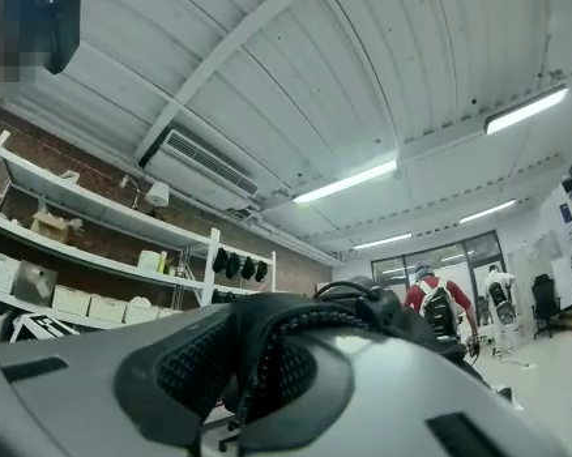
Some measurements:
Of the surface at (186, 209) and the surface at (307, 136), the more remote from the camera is the surface at (186, 209).
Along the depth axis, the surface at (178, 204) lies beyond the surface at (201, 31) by 5 ft.
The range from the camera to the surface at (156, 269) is 5 ft.
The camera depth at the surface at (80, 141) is 4 ft.
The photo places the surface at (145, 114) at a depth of 5 ft.
